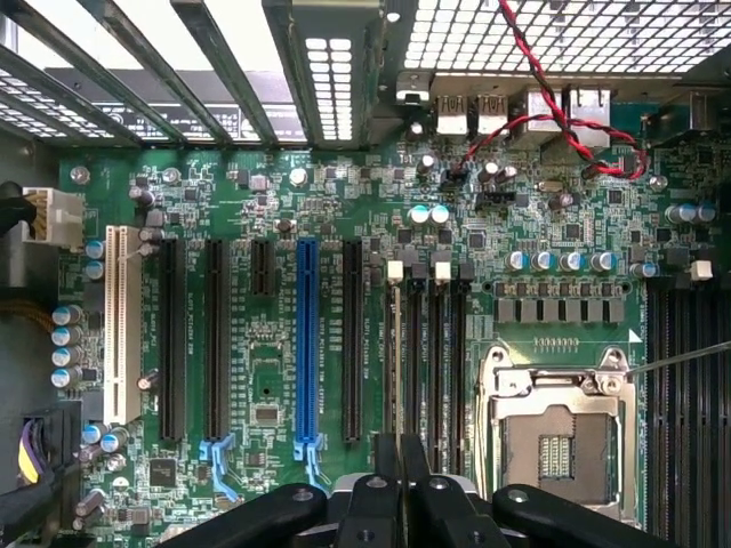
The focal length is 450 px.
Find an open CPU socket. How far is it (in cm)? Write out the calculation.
Location: (560, 440)
Edge pixels: (482, 434), (635, 434)
Span in the image = 635 - 482 = 153 px
Real span ≈ 7.4 cm
Distance from the camera = focal length · real span / span in the image = 450 · 7.4 / 153 = 21.8 cm
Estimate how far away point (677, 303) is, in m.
0.208
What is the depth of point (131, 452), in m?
0.206
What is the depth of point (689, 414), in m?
0.212
